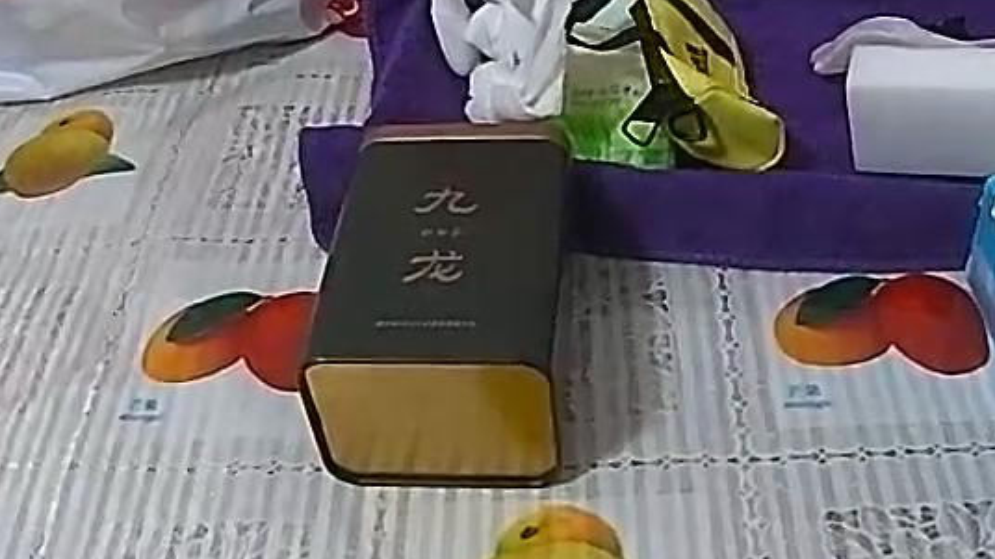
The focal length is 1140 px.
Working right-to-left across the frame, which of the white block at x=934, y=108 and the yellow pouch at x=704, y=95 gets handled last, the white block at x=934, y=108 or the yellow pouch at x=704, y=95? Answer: The yellow pouch
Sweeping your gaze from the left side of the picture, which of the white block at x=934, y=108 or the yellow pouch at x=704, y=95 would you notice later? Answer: The white block
